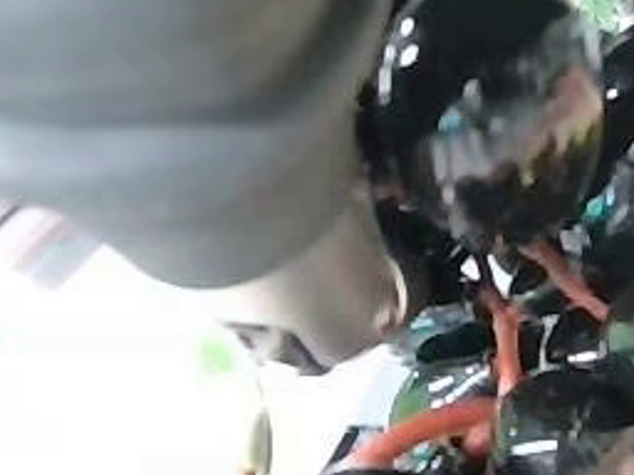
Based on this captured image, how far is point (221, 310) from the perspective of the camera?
90mm

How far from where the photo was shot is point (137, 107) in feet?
0.202

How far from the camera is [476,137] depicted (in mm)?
86

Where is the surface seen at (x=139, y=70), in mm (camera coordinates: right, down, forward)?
(-12, -12, 58)

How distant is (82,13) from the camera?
5.5cm

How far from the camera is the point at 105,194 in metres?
0.068

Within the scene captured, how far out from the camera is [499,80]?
0.085 metres

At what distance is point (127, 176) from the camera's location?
6.7 centimetres

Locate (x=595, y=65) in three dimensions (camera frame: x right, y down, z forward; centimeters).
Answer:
(3.2, -2.0, 8.7)

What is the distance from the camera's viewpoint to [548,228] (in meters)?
0.093

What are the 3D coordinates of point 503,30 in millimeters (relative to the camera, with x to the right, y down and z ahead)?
(21, -23, 86)

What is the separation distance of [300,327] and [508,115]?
3.5 cm

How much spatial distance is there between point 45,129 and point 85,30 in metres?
0.012

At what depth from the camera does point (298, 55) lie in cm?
6.5
